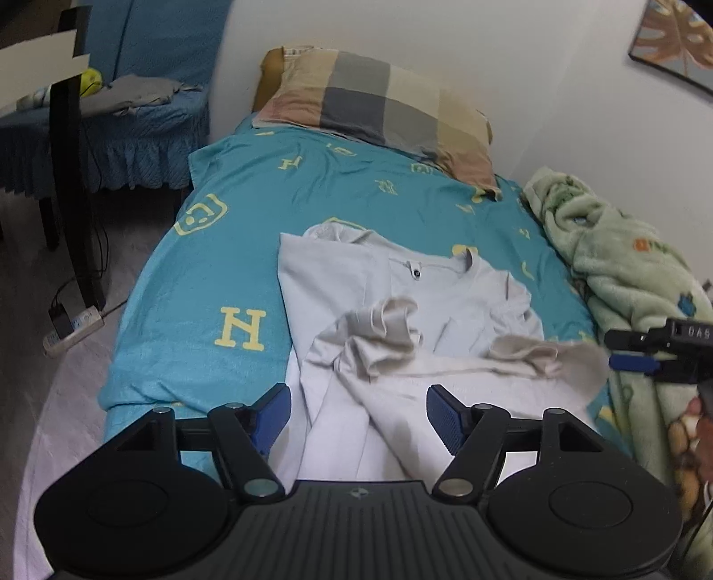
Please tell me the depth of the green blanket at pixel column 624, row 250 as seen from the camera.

54.0 cm.

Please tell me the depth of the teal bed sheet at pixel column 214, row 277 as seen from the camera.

33.4 cm.

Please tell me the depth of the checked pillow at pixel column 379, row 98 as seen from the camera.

78.8 cm.

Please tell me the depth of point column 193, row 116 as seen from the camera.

69.1 cm.

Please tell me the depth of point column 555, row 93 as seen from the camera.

97.9 cm.

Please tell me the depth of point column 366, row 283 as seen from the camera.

34.5 cm.

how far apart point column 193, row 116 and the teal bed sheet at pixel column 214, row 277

66.0 cm.

